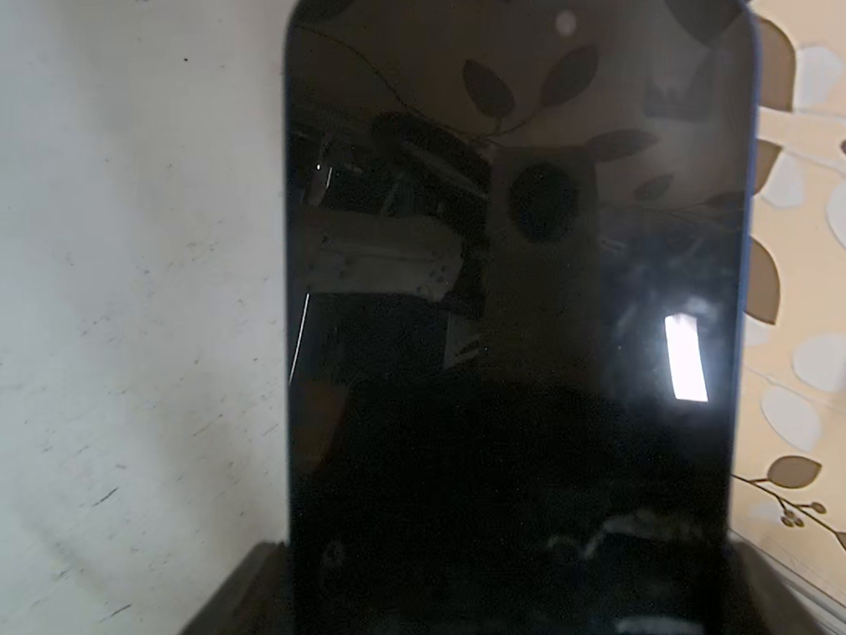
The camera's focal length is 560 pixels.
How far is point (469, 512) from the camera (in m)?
0.089
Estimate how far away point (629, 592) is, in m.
0.089
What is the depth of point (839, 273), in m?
0.560
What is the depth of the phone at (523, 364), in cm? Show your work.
Real span ≈ 6.9 cm
Edge pixels: (287, 364), (736, 364)
Span in pixels = 736 - 287 = 449 px
Depth = focal length * real span / span in pixels = 560 * 6.9 / 449 = 8.6 cm
